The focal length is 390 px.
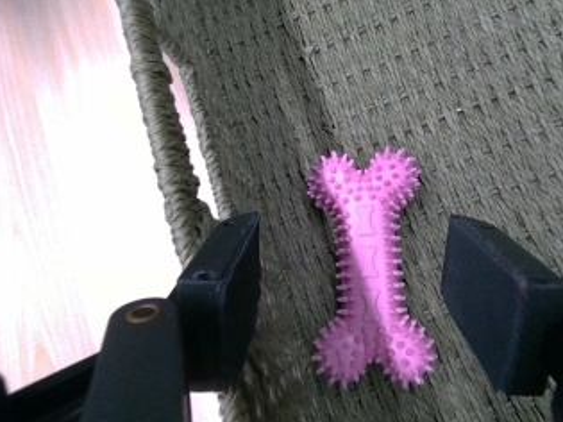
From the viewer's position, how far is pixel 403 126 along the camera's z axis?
222 mm

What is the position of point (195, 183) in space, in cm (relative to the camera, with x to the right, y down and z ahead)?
(-2.7, -0.9, 12.6)

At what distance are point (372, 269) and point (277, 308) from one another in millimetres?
59

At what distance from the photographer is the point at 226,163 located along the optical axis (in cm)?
18.5

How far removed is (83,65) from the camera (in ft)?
0.973

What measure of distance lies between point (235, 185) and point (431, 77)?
13.3 cm

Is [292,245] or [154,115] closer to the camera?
[154,115]

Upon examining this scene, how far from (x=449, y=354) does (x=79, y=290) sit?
22.8cm

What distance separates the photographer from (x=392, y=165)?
0.190m

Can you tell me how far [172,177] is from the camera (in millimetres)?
118

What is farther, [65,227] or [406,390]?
[65,227]

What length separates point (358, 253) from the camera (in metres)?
0.187

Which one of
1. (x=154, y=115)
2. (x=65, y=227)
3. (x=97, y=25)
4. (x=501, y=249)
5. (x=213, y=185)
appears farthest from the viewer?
(x=97, y=25)

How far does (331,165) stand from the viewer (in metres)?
0.196

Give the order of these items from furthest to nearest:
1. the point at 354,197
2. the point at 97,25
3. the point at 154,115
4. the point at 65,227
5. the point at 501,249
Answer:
the point at 97,25
the point at 65,227
the point at 354,197
the point at 154,115
the point at 501,249

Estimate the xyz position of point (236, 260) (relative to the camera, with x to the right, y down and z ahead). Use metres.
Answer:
(-0.009, 0.010, 0.081)

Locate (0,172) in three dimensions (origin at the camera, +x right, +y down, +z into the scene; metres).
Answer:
(-0.200, -0.028, 0.295)

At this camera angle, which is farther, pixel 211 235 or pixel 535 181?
pixel 535 181

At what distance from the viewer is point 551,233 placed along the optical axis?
19.2 cm

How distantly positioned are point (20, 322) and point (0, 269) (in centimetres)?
4.1

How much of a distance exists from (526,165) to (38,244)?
0.310 metres

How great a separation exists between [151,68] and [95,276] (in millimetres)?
175

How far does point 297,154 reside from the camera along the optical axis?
0.235 metres
